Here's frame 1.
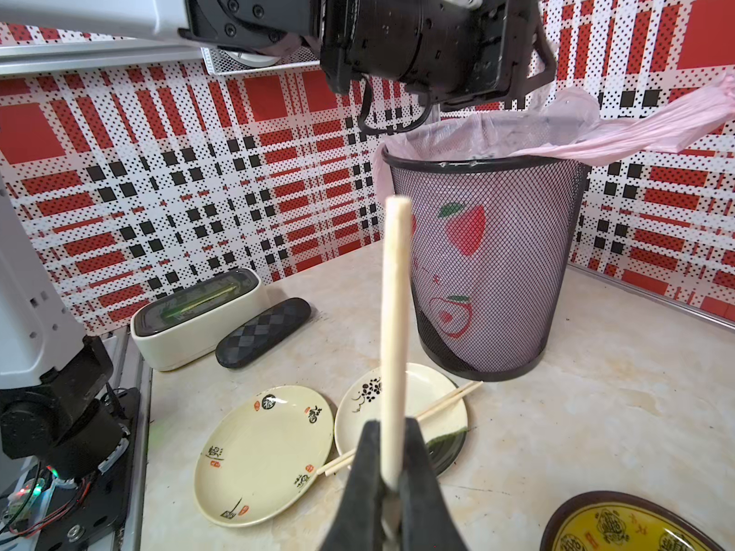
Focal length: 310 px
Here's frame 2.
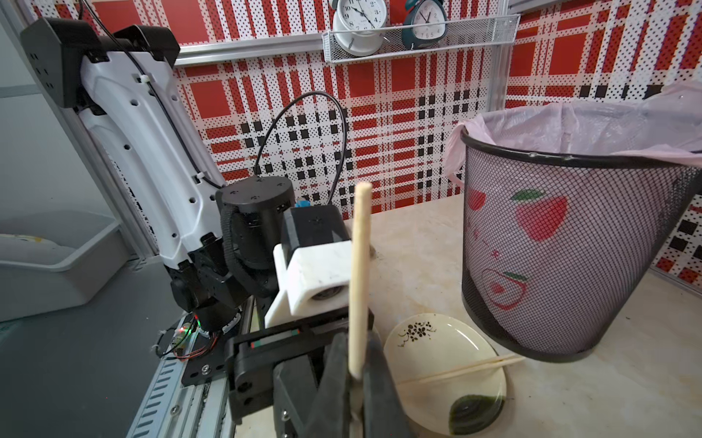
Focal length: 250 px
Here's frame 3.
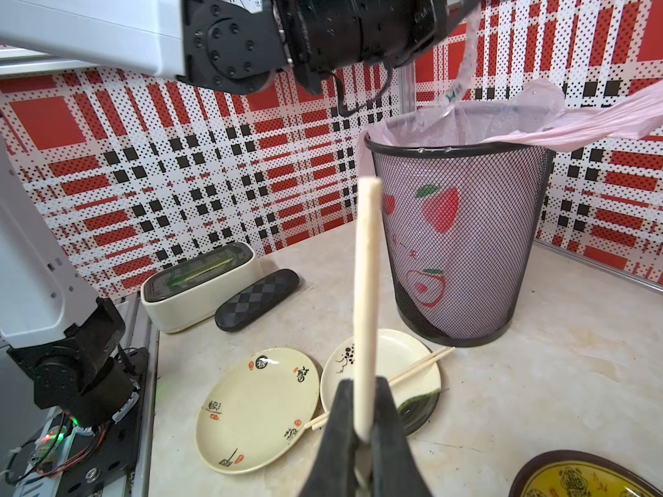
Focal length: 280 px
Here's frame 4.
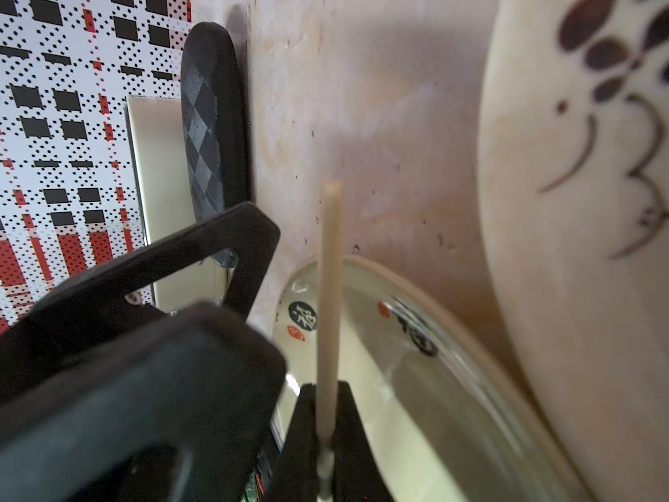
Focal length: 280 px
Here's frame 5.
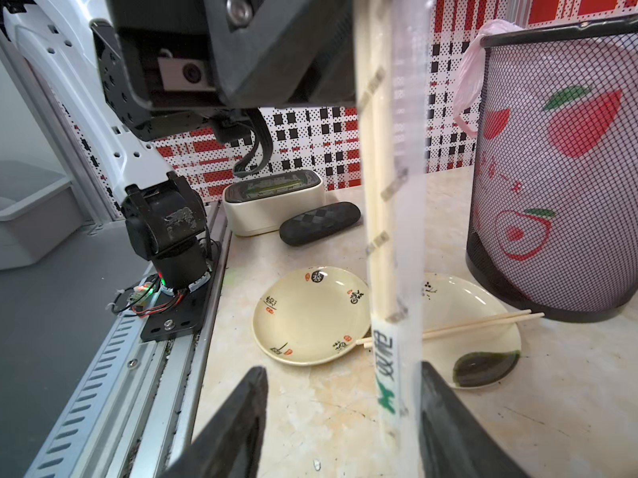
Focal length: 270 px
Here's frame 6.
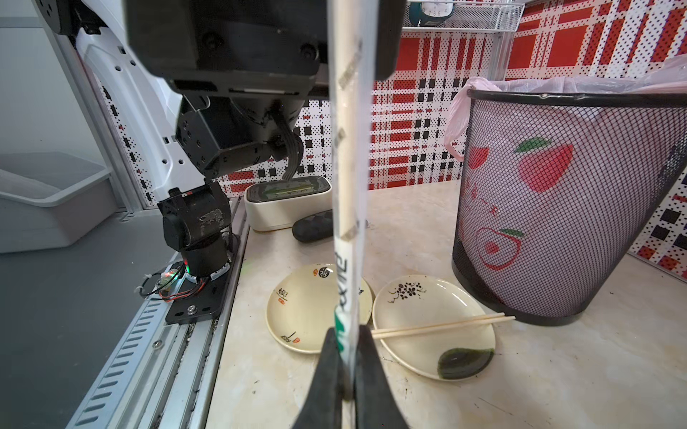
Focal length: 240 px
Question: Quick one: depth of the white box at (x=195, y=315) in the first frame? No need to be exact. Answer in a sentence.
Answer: The camera is 0.51 m from the white box at (x=195, y=315) in the first frame.

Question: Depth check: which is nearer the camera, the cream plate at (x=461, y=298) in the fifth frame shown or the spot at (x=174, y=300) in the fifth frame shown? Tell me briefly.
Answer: the cream plate at (x=461, y=298) in the fifth frame shown

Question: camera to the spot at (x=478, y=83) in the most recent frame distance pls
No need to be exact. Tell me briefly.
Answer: 0.31 m from the camera.

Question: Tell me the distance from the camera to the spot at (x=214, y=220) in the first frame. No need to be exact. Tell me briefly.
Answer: 0.66 m or so.

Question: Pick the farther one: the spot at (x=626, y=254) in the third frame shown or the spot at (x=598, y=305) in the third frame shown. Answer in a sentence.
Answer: It's the spot at (x=626, y=254) in the third frame shown.

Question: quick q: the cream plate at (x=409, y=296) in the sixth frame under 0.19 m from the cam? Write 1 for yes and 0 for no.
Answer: 0

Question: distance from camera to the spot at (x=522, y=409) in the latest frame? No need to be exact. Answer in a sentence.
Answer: It's about 0.25 m away.

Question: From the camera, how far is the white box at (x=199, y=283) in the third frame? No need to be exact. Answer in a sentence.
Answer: The depth is 0.53 m.

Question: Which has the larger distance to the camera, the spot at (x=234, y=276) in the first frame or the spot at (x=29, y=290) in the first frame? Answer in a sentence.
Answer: I think the spot at (x=234, y=276) in the first frame.

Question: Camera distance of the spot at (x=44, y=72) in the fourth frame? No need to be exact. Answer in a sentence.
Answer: It's roughly 0.29 m from the lens.

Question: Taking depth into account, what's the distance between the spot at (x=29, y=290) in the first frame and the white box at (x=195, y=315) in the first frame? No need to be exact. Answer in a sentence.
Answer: The distance is about 0.22 m.

